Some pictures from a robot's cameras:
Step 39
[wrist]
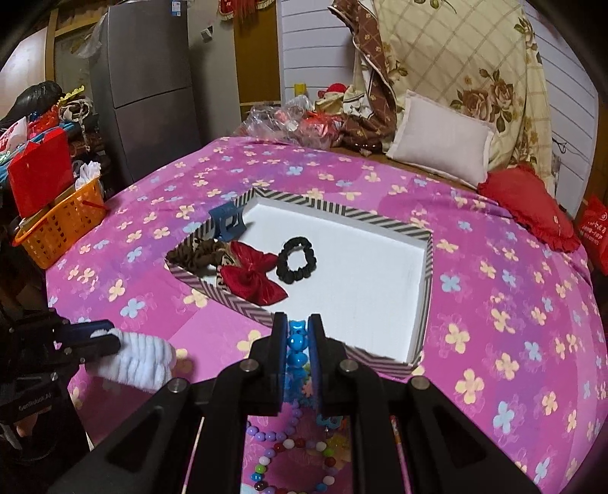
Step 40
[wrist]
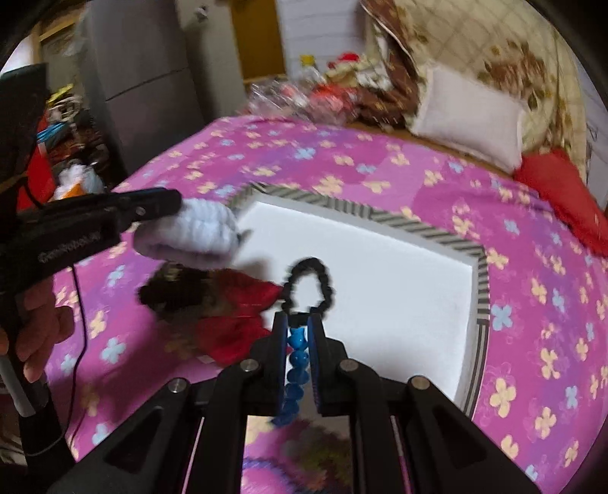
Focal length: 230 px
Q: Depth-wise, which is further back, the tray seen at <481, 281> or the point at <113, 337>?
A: The point at <113, 337>
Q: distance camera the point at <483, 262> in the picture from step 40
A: 7.6 inches
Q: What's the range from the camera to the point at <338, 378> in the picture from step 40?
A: 2.9 inches
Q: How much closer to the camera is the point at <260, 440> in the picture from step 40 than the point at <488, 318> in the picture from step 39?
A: 3.3 inches
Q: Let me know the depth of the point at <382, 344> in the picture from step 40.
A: 7.4 inches
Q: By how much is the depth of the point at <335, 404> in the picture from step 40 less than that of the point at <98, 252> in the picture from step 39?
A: 12.0 inches
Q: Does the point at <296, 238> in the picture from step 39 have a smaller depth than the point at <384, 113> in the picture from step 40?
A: Yes
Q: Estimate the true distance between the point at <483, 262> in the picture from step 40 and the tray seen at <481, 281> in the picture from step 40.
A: 1.0 inches
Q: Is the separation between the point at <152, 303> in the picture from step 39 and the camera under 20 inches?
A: Yes
